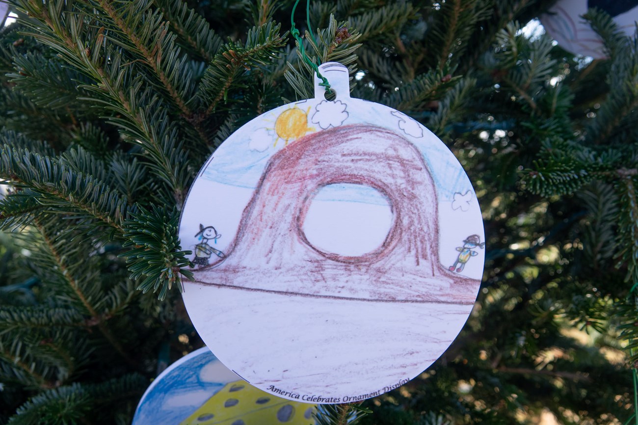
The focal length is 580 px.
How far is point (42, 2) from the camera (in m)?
0.241
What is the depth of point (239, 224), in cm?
27.5
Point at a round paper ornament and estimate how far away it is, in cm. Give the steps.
Pixel: (331, 249)
Edges: (295, 399), (366, 101)
Size in pixels = sqrt((366 - 295)^2 + (399 - 101)^2) = 306 px
Real size ≈ 15.0 cm
Distance = focal length * real size / size in pixels = 580 * 15.0 / 306 = 28.4 cm
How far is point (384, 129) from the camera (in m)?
0.290
